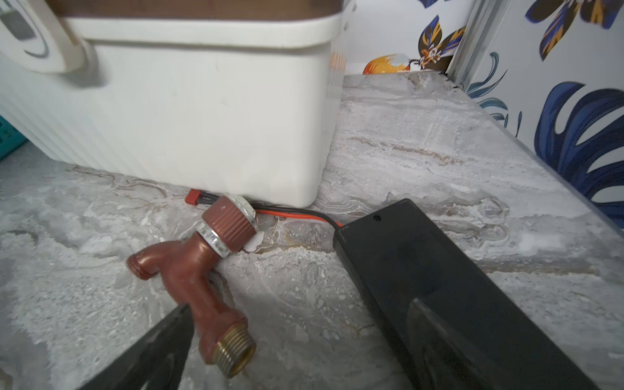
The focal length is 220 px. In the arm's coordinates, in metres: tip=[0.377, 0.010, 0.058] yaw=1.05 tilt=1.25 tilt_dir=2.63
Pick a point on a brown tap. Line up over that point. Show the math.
Brown tap: at (183, 260)
Spot straight below the gripper: (305, 345)
Error right in the image ≈ -0.080 m
Error up in the image ≈ 0.039 m
Image right, in the arm's axes = (cos(yaw), sin(yaw)) = (cos(1.05), sin(1.05)) = (0.498, 0.867)
Image up, in the arm's axes = (-sin(yaw), cos(yaw)) = (-0.867, 0.498)
Move = error right × image right + error up × image up = -0.080 × (0.498, 0.867) + 0.039 × (-0.867, 0.498) = (-0.074, -0.050) m
Goal = tip + move = (0.377, 0.010) + (-0.074, -0.050) = (0.303, -0.040) m
Length of the move = √((-0.074)² + (-0.050)²) = 0.089 m
Lined up before the move (within 0.02 m)? 0.089 ≥ 0.02, so no
